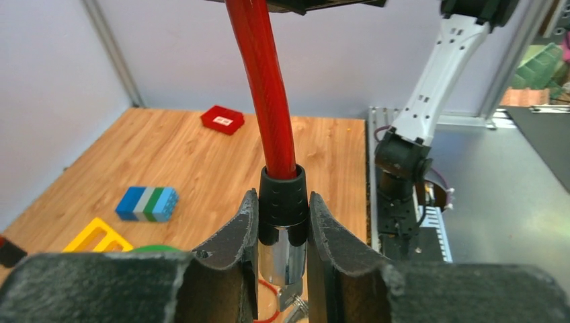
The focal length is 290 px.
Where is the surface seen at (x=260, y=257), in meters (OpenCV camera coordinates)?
(-0.014, 0.044, 0.138)

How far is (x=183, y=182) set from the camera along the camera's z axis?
0.64 m

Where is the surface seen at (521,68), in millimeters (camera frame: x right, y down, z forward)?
(1272, -528, 1582)

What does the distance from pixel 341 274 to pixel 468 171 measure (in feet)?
2.20

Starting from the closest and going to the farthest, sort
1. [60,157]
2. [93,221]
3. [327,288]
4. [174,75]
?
1. [327,288]
2. [93,221]
3. [60,157]
4. [174,75]

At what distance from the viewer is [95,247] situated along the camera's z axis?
527mm

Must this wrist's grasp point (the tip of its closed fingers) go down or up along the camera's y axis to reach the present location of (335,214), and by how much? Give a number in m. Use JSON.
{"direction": "down", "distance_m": 0.079}

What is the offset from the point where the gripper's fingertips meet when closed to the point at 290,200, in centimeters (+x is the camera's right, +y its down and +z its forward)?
(0.2, -0.2, -2.6)

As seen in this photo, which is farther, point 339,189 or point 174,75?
point 174,75

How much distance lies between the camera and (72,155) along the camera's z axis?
28.38 inches

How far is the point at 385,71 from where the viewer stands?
2.376 ft

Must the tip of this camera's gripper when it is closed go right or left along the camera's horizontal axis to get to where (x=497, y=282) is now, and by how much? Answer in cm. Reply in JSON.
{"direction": "right", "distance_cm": 2.6}

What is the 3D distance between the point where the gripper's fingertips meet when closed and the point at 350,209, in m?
0.43

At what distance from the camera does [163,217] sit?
553 mm

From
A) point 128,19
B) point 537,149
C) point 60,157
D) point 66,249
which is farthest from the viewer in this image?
point 128,19

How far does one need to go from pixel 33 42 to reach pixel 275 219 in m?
0.79

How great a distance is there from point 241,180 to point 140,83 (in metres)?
0.52

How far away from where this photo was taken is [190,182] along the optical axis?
640 mm

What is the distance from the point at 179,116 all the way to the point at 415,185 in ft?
2.12

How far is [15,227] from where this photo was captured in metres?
0.57

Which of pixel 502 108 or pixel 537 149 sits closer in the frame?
pixel 537 149

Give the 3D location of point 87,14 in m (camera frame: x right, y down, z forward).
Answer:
(-0.520, -0.384, 0.737)

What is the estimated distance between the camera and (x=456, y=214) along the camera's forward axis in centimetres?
53.9

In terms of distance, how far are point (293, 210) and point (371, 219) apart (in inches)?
17.71

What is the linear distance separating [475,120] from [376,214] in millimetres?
424

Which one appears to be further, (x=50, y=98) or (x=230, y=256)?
(x=50, y=98)

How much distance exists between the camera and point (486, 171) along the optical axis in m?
0.61
